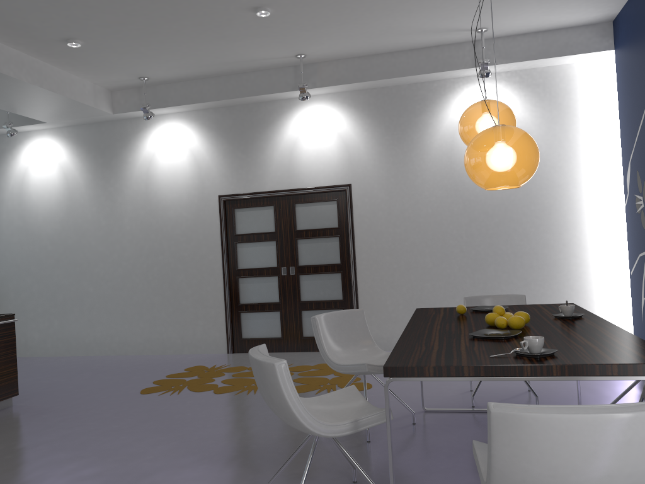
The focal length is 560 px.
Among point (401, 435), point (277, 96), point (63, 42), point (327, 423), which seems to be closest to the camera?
point (327, 423)

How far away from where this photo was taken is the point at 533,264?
639cm

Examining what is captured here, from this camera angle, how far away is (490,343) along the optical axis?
8.76ft

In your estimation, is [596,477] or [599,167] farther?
[599,167]

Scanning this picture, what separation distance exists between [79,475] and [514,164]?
10.0 ft

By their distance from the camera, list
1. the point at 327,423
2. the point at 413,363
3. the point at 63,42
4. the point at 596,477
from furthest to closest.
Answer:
the point at 63,42
the point at 327,423
the point at 413,363
the point at 596,477

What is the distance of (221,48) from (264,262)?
2643 millimetres

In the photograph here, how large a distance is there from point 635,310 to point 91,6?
5976mm

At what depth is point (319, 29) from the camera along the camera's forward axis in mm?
5665

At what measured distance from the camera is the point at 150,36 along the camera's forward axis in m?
5.57

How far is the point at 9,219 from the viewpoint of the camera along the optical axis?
8.02m

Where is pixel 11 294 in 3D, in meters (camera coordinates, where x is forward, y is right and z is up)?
(8.01, -4.46, -0.75)

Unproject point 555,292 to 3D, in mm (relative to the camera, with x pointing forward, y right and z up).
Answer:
(6333, 2646, -568)

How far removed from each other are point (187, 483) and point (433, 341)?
5.31ft

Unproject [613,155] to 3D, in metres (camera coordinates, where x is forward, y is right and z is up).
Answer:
(6.19, 3.23, 0.95)

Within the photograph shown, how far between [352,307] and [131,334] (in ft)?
10.1

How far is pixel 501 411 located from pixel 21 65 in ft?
19.7

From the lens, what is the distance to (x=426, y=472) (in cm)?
312

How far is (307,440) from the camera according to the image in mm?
2794

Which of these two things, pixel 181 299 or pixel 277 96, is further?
pixel 181 299

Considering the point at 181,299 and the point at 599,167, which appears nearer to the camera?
the point at 599,167

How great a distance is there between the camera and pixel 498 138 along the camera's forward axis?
2.63 meters

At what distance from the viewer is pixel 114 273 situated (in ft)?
25.0
